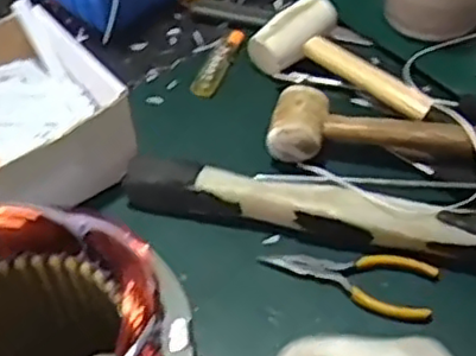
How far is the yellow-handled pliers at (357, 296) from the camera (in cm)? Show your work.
Edges: (261, 258), (432, 319)
Physical span across the line of sight: about 12.7 cm
Span in the image = sqrt((432 - 261)^2 + (319 - 258)^2) = 182 px
Focal length: about 750 px
Distance = focal length * physical span / span in the image = 750 * 12.7 / 182 = 52.3 cm
